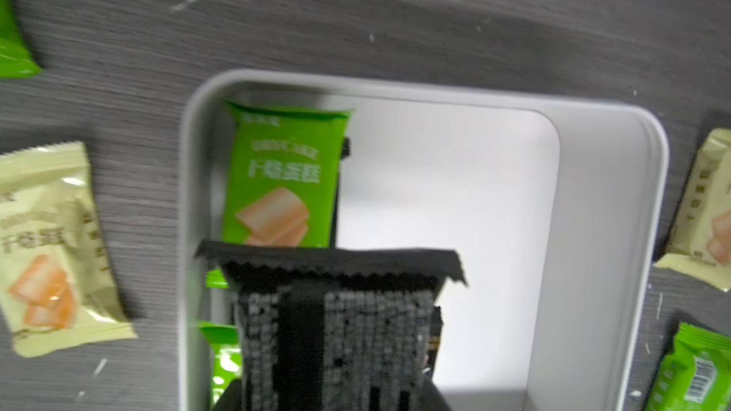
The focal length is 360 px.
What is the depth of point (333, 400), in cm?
7.0
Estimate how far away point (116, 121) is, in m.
0.162
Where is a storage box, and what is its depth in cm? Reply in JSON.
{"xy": [524, 180], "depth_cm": 19.1}
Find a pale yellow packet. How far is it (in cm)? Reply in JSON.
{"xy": [26, 191], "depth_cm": 14.8}
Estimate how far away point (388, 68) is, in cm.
17.3
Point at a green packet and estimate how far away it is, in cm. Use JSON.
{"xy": [701, 366], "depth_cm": 21.1}
